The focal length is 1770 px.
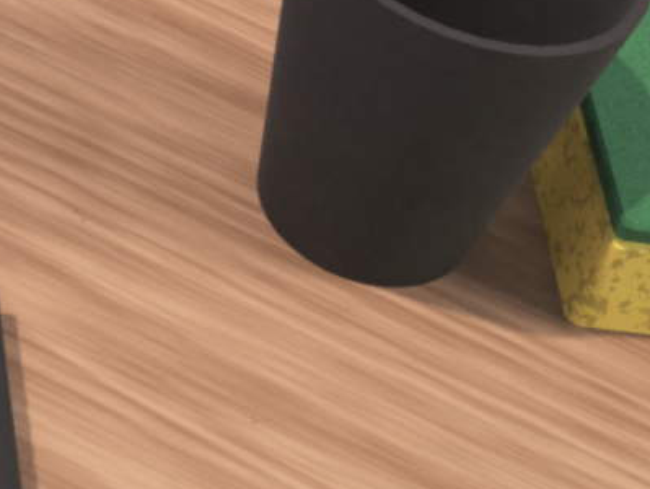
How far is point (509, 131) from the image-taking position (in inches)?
14.75

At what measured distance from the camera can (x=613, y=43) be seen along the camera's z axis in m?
0.363

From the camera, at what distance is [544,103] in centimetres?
37.0

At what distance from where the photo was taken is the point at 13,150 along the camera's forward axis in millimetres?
417

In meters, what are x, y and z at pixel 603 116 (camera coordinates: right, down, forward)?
(0.067, -0.031, 0.425)

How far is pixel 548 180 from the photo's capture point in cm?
44.8

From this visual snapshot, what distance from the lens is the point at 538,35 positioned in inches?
16.49

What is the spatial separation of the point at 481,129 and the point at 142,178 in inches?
3.63

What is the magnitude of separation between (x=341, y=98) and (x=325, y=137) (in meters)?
0.014

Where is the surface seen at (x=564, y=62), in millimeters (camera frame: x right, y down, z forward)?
(49, -37, 358)

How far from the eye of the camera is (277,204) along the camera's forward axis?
1.367 ft

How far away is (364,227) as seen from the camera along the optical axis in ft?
1.317
